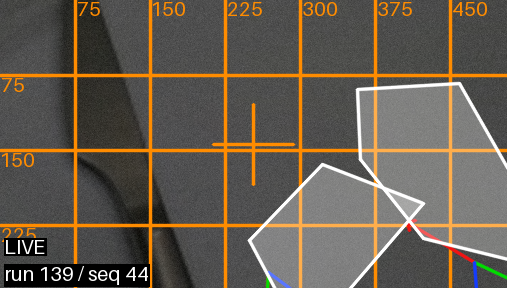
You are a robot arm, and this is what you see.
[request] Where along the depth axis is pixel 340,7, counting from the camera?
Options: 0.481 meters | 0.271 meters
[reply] 0.271 meters
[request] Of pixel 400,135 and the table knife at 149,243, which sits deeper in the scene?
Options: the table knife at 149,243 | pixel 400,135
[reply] pixel 400,135
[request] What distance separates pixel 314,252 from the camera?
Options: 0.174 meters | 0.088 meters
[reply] 0.174 meters
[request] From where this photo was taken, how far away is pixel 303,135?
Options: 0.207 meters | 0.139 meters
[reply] 0.207 meters
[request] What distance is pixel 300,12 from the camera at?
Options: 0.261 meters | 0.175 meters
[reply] 0.261 meters
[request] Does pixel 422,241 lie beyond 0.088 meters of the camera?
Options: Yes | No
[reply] Yes
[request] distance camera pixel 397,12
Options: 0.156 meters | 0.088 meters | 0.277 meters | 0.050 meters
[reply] 0.277 meters
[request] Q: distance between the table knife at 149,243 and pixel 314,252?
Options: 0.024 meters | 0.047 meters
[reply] 0.047 meters
